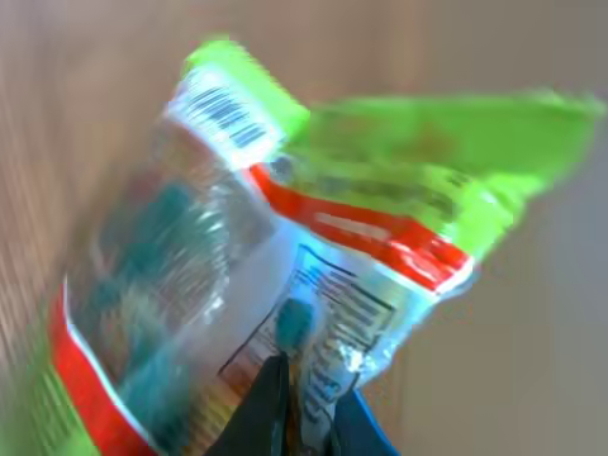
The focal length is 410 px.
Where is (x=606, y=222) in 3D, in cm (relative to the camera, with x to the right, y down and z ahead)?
(24.5, -0.5, 32.9)

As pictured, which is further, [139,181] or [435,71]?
[435,71]

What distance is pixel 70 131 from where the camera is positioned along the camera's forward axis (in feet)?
0.602

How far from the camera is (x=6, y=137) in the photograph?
0.546 ft

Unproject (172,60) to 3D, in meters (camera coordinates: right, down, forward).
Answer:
(-0.068, -0.087, 0.213)

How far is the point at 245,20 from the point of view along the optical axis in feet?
0.790

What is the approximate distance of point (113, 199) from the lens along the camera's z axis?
0.205 meters

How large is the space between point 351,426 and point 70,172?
178mm

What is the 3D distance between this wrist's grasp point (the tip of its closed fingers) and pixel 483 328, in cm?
38.5

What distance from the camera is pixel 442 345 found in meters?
0.464

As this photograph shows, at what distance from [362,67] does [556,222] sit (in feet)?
0.700

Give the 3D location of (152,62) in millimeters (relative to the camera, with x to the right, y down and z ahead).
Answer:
(-76, -83, 205)

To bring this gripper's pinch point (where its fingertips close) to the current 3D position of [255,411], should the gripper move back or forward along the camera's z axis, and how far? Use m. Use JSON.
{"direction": "back", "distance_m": 0.028}

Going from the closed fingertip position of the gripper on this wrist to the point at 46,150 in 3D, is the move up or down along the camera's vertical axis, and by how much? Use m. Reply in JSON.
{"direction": "up", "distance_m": 0.068}

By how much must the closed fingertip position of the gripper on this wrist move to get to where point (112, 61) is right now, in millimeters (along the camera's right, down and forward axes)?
(-90, -112, 96)

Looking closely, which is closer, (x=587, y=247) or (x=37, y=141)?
(x=37, y=141)

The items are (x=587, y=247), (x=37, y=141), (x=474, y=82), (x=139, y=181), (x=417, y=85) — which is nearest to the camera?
(x=37, y=141)

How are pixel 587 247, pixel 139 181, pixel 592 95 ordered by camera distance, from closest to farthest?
pixel 139 181 < pixel 592 95 < pixel 587 247

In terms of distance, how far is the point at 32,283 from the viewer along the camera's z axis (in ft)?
0.604

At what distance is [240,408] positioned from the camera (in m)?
0.068

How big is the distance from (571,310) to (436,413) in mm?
215

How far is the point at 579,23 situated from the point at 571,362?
0.289 meters

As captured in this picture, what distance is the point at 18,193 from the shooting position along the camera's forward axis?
17.3 cm

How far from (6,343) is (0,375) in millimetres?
15

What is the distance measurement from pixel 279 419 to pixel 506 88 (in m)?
0.370

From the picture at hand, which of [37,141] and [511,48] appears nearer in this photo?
[37,141]

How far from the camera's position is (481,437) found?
0.458m
